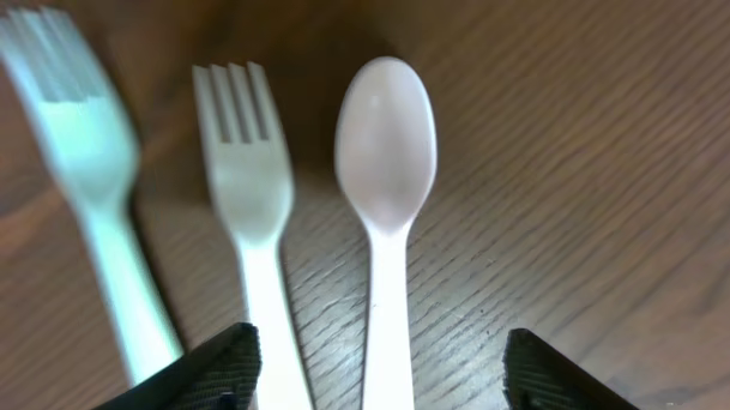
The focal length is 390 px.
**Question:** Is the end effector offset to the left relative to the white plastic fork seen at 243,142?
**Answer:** No.

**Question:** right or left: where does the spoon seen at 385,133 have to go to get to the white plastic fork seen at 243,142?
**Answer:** Left.

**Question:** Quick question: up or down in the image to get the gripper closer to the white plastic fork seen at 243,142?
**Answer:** Up.

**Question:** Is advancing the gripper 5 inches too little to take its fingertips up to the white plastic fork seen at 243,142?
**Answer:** No.

